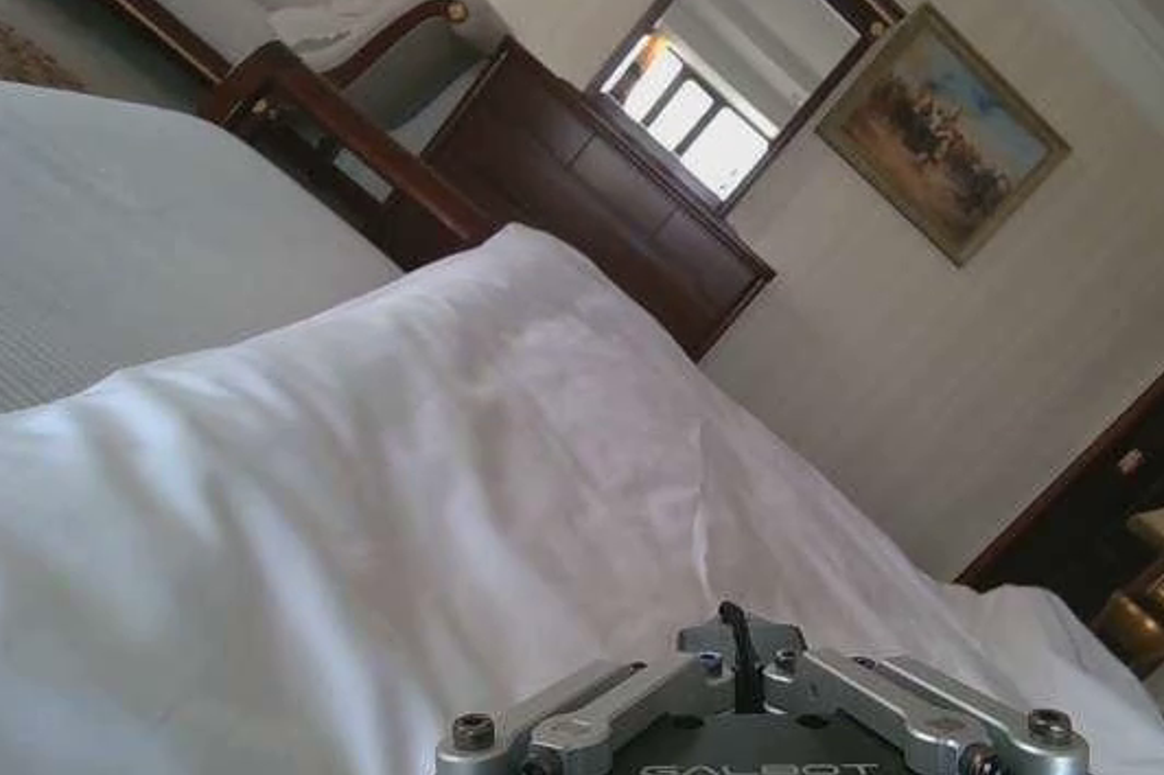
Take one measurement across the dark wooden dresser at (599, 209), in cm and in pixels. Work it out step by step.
Actual size ≈ 113.6 cm
Endpoints: (466, 96), (729, 320)
Apparent size = √((729 − 466)² + (320 − 96)²) = 345 px
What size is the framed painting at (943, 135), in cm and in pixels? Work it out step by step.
Actual size ≈ 79.8 cm
Endpoints: (869, 65), (1017, 205)
Apparent size = √((1017 − 869)² + (205 − 65)²) = 204 px
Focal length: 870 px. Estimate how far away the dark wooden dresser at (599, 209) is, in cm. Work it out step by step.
Depth = focal length × actual size ÷ apparent size = 870 × 113.6 ÷ 345 = 286.5 cm
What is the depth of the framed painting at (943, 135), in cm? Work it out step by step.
Depth = focal length × actual size ÷ apparent size = 870 × 79.8 ÷ 204 = 340.3 cm
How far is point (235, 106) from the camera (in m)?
1.34
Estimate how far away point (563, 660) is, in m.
0.39
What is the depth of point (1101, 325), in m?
3.55
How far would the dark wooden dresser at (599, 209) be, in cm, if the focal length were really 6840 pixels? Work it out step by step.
Depth = focal length × actual size ÷ apparent size = 6840 × 113.6 ÷ 345 = 2252.2 cm
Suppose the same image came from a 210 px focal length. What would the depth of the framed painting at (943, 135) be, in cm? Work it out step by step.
Depth = focal length × actual size ÷ apparent size = 210 × 79.8 ÷ 204 = 82.1 cm
